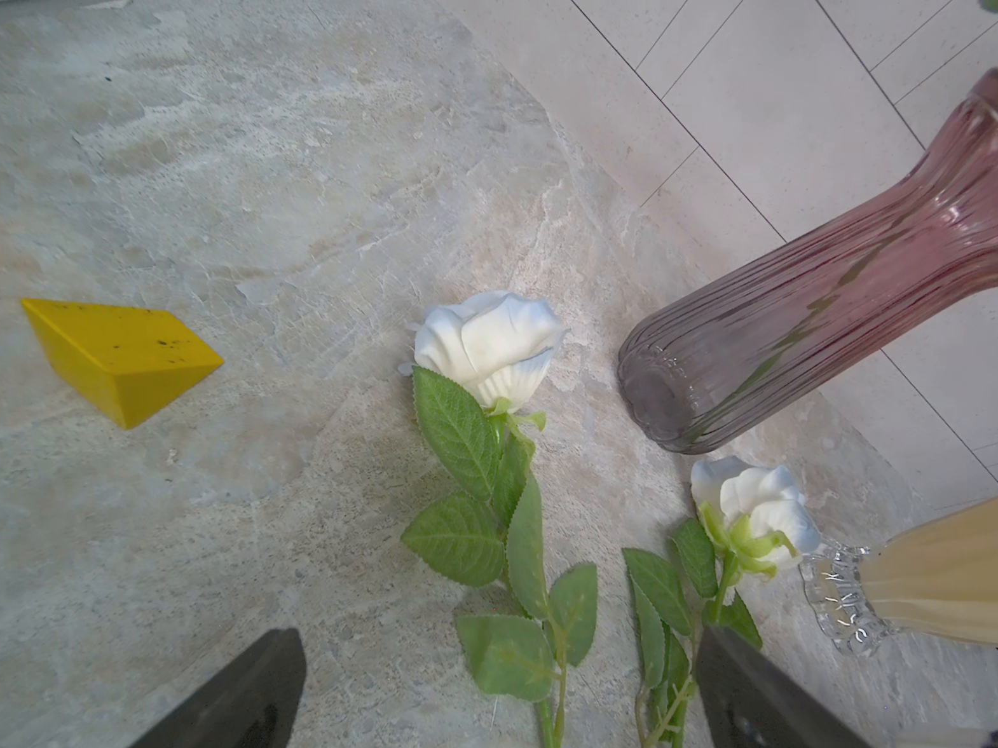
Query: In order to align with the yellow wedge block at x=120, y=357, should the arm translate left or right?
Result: left
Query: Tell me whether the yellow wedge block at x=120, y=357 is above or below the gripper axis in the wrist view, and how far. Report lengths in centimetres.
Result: 4.1 cm up
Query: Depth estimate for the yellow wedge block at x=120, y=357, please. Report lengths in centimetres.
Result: 12.7 cm
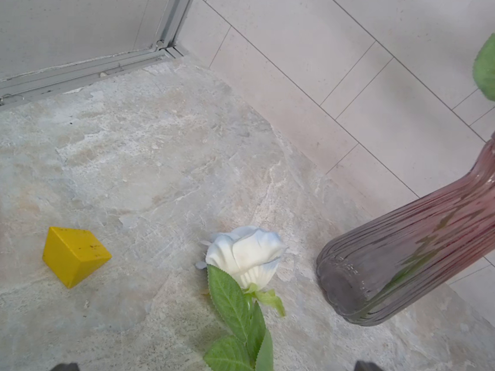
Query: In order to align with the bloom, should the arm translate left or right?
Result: right
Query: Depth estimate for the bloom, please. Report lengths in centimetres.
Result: 23.9 cm
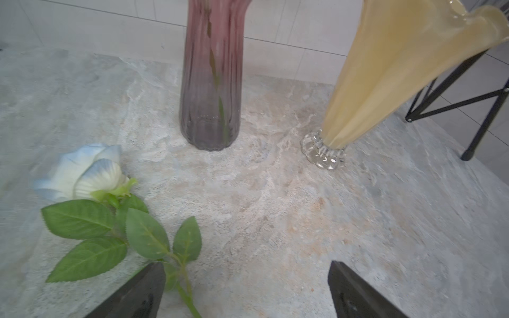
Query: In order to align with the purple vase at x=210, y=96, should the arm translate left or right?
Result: left
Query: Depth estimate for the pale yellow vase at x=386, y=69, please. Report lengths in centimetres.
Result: 19.5 cm
